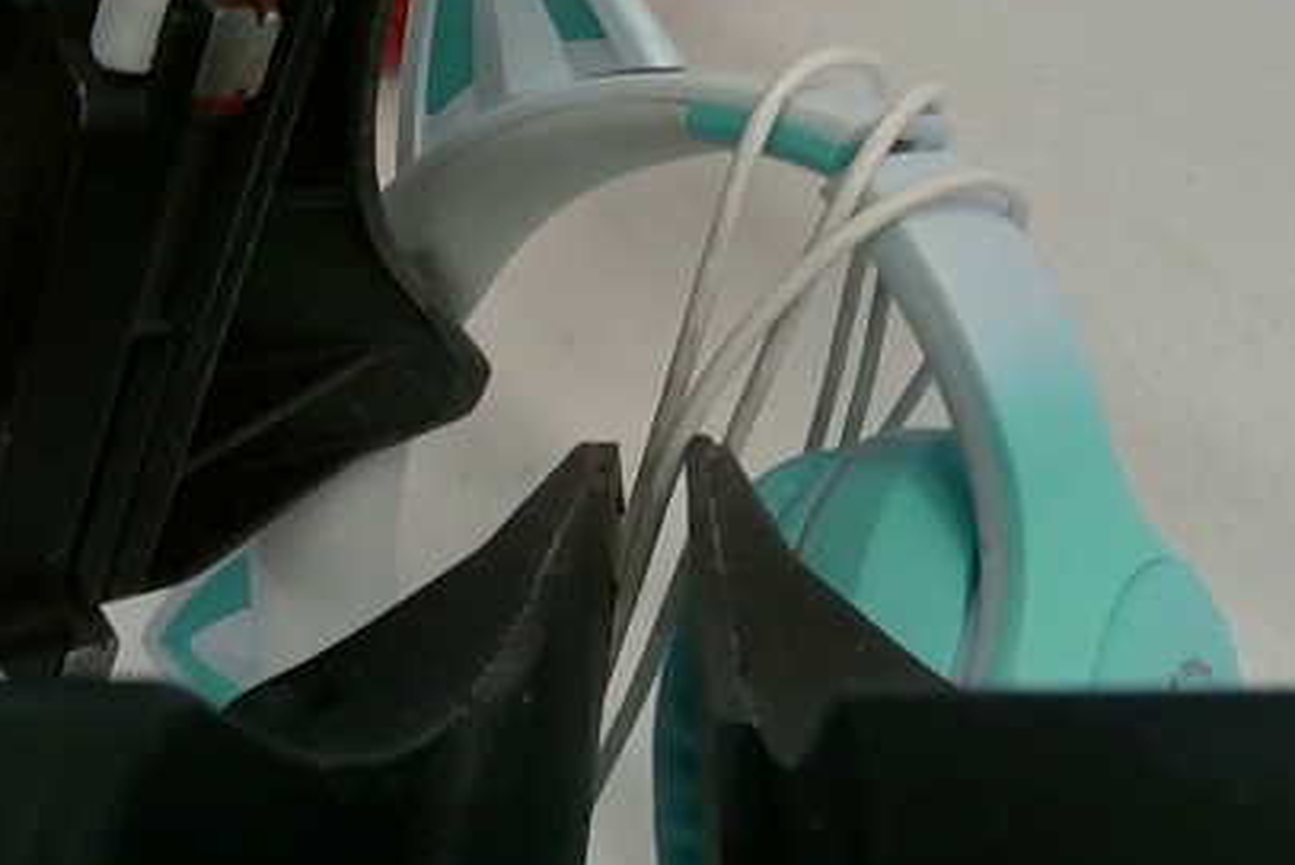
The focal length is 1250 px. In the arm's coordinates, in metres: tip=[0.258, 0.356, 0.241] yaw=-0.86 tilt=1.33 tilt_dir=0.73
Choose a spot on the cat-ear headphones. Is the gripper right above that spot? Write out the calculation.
Cat-ear headphones: at (1086, 572)
Going straight down, the gripper lands at: (744, 738)
Offset right in the picture ≈ 0.050 m
Offset up in the picture ≈ -0.013 m (as if seen from straight overhead; perspective puts the point's pixel above the landing spot)
Picture right, in the arm's axes = (cos(yaw), sin(yaw)) = (cos(-0.86), sin(-0.86)) = (0.652, -0.758)
Picture up, in the arm's axes = (-sin(yaw), cos(yaw)) = (0.758, 0.652)
Move = offset right × picture right + offset up × picture up = 0.050 × (0.652, -0.758) + (-0.013) × (0.758, 0.652) = (0.023, -0.046) m
Target = tip + move = (0.258, 0.356) + (0.023, -0.046) = (0.281, 0.310) m
Distance to move = √(0.023² + (-0.046)²) = 0.051 m
Lined up (within 0.02 m)? 0.051 ≥ 0.02, so no
